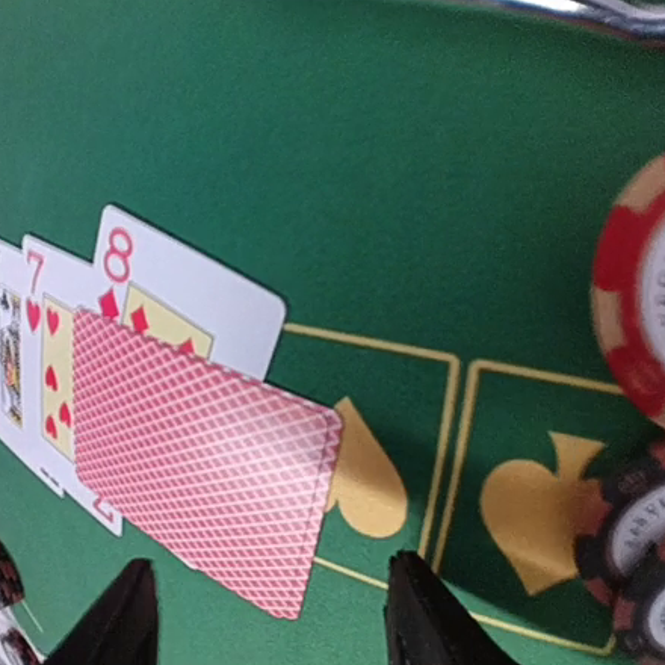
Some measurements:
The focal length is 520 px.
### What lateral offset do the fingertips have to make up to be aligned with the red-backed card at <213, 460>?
left by 0.014m

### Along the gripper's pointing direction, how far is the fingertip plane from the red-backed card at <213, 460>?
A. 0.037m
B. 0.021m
A

